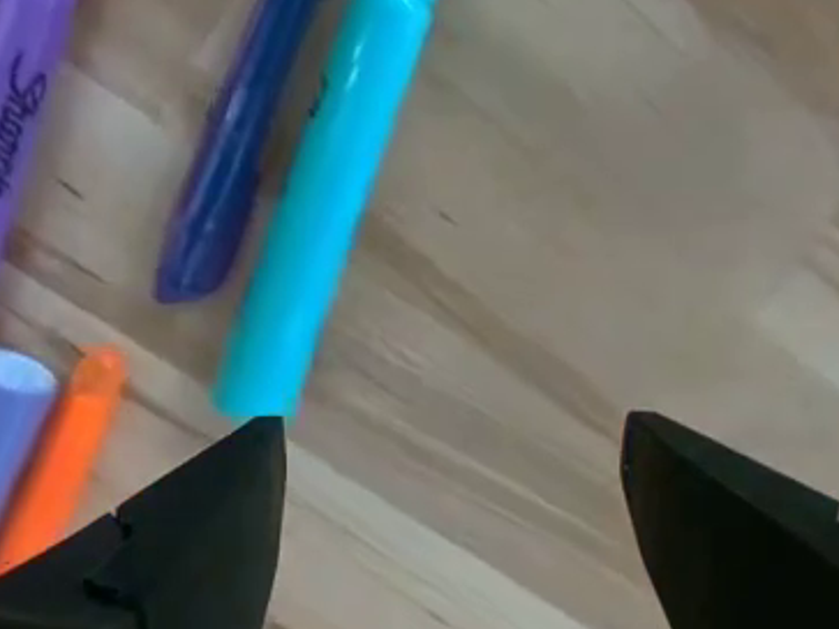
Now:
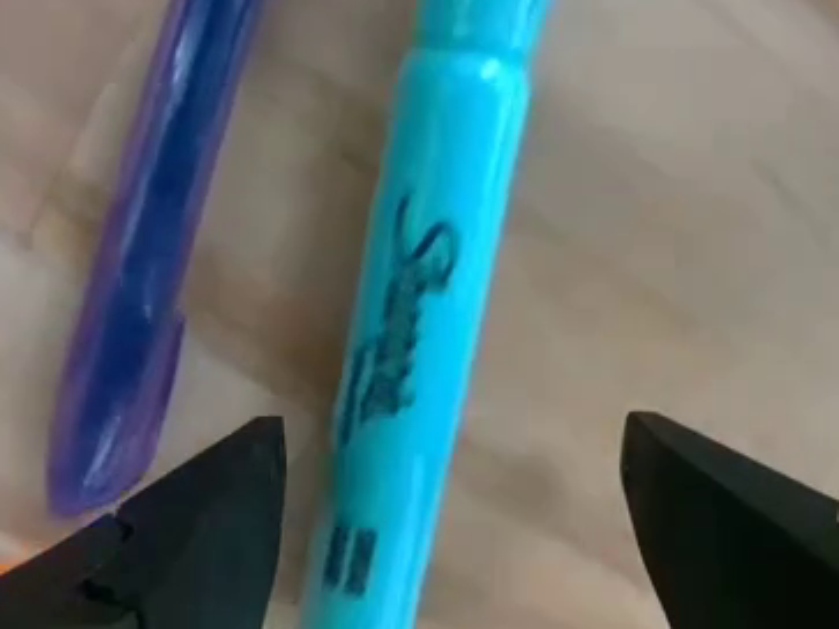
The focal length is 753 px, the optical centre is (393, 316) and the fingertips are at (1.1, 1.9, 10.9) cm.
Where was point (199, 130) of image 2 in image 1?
[284, 42]
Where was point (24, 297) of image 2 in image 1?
[152, 152]
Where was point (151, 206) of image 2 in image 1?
[249, 90]
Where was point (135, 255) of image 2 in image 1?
[234, 123]
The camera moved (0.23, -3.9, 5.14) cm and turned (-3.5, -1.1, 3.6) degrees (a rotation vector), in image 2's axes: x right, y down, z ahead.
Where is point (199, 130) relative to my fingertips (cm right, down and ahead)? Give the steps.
Match in image 1: (284, 42)
Lens distortion: small
Without the rotation = (284, 42) rotated by (3.5, 1.1, -3.6) degrees = (277, -3)
Parallax in y = -3 - 130 = -133 px
Pixels from centre = -3 - 316 = -319 px
Depth = (focal length · move down - pixels from centre · move ahead) / parallax = (753 · (-3.9) - (-319) · 5.14) / (-133) = (-2936.7 - (-1639.66)) / (-133) = -1297.04 / (-133) = 9.8 cm
Right of the camera = (x - centre x) · depth / focal length = (199 - 393) · 9.8 / 753 = -2.5 cm
Down from the camera = (y - centre y) · depth / focal length = (130 - 316) · 9.8 / 753 = -2.4 cm
From the fingertips = (right, down, depth) - fingertips = (-2.5, -2.4, 9.8) - (1.1, 1.9, 10.9) = (-3.6, -4.3, -1.1) cm
If I closed now, would that point be between the fingertips? no
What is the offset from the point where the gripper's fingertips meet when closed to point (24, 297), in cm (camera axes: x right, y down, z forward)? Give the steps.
Match in image 1: (152, 152)
Lens distortion: small
Without the rotation = (152, 152) rotated by (3.5, 1.1, -3.6) degrees = (153, 120)
Parallax in y = 120 - 297 = -177 px
Pixels from centre = 120 - 316 = -196 px
Depth = (focal length · move down - pixels from centre · move ahead) / parallax = (753 · (-3.9) - (-196) · 5.14) / (-177) = (-2936.7 - (-1007.44)) / (-177) = -1929.26 / (-177) = 10.9 cm
Right of the camera = (x - centre x) · depth / focal length = (24 - 393) · 10.9 / 753 = -5.3 cm
Down from the camera = (y - centre y) · depth / focal length = (297 - 316) · 10.9 / 753 = -0.3 cm
From the fingertips = (right, down, depth) - fingertips = (-5.3, -0.3, 10.9) - (1.1, 1.9, 10.9) = (-6.4, -2.2, 0.0) cm
If I closed now, would that point be between the fingertips? no
